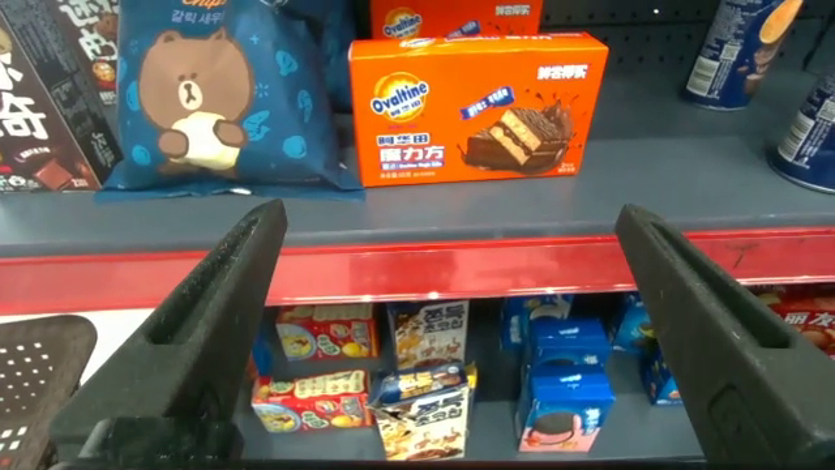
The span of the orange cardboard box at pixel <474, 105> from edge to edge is 10 cm.
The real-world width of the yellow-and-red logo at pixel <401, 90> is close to 3 cm.
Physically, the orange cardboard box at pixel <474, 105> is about 17 cm in length.
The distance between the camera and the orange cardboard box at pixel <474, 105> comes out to 30 cm.
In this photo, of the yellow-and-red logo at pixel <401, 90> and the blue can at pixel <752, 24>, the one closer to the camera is the yellow-and-red logo.
